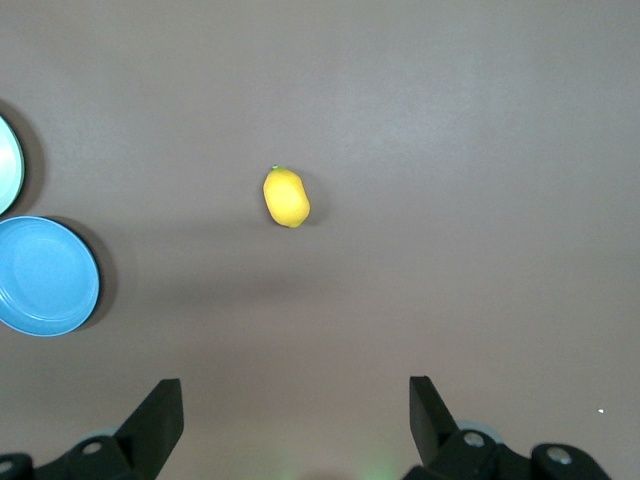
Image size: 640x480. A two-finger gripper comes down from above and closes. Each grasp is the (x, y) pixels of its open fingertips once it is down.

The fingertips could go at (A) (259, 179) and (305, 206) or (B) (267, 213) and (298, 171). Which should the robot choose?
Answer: B

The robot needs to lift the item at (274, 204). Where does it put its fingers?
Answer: [[261, 205], [311, 186]]

